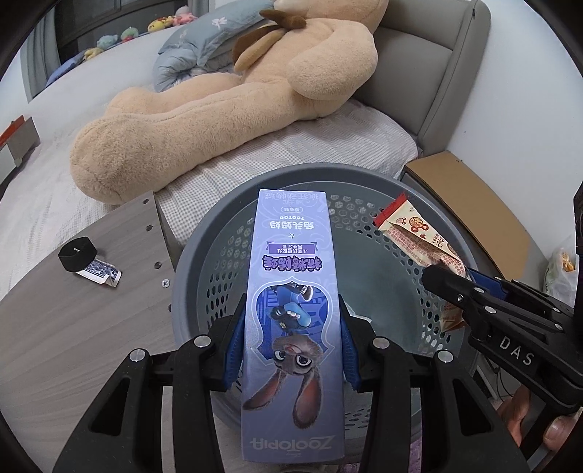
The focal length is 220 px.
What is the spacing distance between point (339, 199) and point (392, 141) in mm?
454

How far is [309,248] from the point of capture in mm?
118

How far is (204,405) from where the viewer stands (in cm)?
4.8

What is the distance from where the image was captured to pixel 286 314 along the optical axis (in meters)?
0.098

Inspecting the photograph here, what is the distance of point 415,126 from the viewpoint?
0.602 metres

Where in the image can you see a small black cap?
[77,252]

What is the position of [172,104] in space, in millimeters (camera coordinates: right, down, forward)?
(-328, -381, 461)

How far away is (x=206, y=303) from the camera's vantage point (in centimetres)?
17.4

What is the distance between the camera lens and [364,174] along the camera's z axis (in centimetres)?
22.2

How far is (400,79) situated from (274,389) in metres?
0.839

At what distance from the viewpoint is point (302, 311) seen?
0.326 ft

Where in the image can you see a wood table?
(73,327)

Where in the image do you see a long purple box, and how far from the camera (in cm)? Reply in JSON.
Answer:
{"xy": [293, 320], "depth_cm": 9.7}

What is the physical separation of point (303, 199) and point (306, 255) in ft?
0.129

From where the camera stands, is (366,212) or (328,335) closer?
(328,335)

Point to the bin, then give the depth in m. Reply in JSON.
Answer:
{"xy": [204, 254], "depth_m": 0.172}

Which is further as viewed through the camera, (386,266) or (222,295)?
(386,266)

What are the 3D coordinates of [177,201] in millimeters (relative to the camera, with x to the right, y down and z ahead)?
(-207, -76, 363)

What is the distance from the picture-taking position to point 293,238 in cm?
12.1

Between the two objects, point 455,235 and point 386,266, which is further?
point 386,266

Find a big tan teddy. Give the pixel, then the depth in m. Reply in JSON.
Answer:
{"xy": [226, 108], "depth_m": 0.374}

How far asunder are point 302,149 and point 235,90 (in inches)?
8.52
